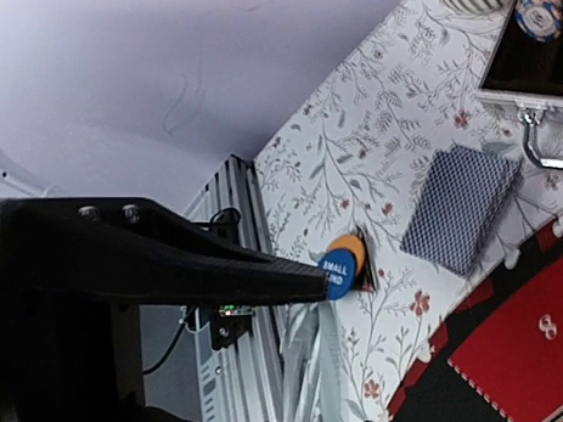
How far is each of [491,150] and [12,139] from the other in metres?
0.675

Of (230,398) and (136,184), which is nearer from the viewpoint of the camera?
(230,398)

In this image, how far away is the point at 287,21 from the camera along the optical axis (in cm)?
54.0

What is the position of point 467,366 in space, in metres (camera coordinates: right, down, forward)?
(0.122, 0.103, 0.242)

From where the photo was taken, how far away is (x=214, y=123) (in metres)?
0.634

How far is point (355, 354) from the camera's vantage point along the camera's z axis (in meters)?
0.324

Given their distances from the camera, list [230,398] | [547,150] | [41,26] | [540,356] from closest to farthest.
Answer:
[540,356] < [547,150] < [230,398] < [41,26]

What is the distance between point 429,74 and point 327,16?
226 mm

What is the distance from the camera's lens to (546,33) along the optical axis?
0.270 m

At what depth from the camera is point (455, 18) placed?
38.7 cm

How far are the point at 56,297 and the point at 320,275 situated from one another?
0.075 m

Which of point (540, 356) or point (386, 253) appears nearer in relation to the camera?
point (540, 356)

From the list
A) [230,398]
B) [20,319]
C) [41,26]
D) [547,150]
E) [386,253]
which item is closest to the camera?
[20,319]

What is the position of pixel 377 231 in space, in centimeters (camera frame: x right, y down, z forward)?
(8.5, 1.8, 36.1)

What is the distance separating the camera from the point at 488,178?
0.859 ft

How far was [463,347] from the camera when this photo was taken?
250mm

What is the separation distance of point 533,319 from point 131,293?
236 millimetres

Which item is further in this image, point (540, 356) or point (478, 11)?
point (478, 11)

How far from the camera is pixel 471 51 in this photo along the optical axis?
1.154ft

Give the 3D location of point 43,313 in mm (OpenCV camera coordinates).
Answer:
(-66, 27, 99)

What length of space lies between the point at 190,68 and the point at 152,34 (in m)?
0.076

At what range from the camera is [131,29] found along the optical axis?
0.511 metres
